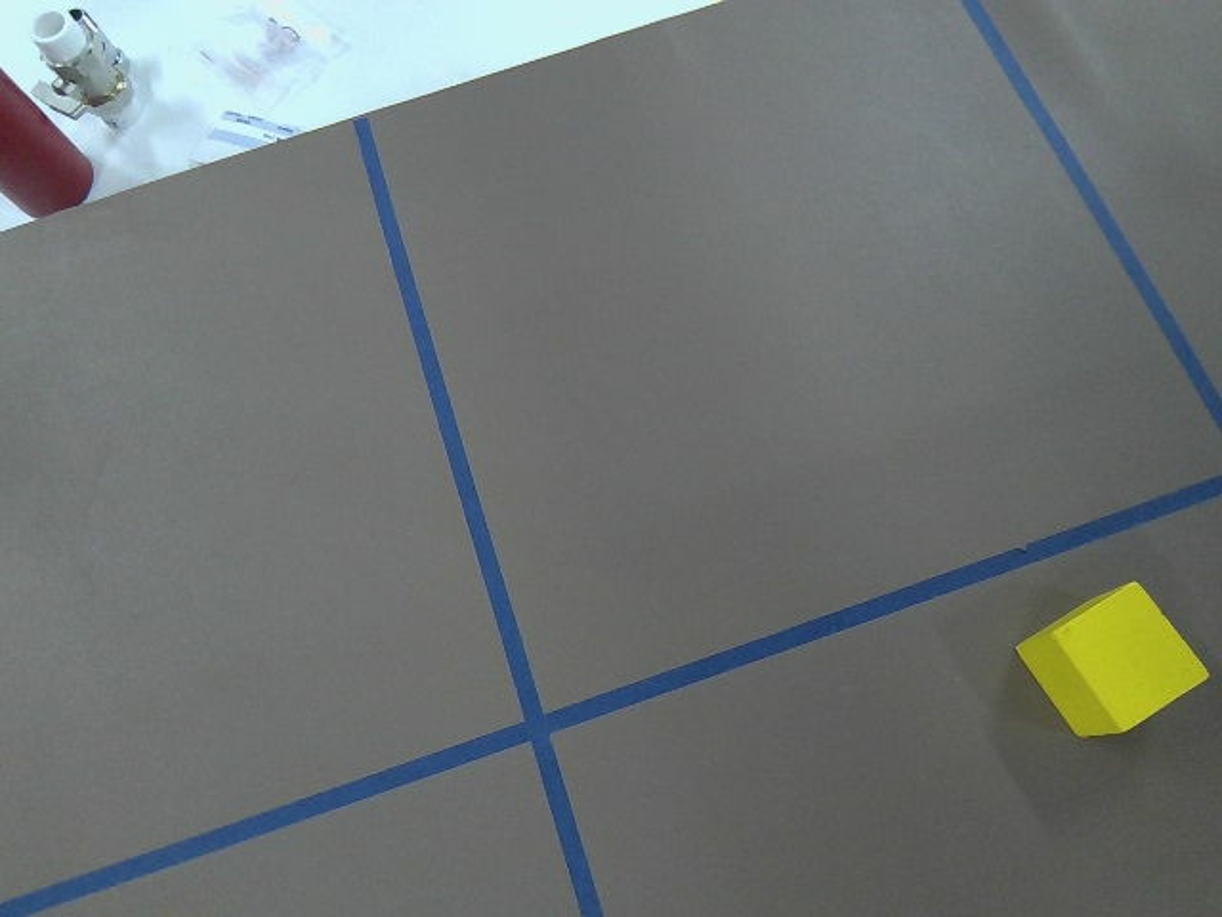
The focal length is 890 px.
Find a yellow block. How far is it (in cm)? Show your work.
Pixel: (1116, 658)
Edge pixels: (1052, 702), (1171, 622)
Size in the image = √((1171 − 1052)² + (702 − 622)²) = 143 px
True size ≈ 6.5 cm
Depth = focal length × true size ÷ size in the image = 890 × 6.5 ÷ 143 = 40.5 cm
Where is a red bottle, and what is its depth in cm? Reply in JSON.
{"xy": [33, 153], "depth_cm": 60.1}
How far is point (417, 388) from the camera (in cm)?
51.4
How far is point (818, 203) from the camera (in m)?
0.536
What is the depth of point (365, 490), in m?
0.497
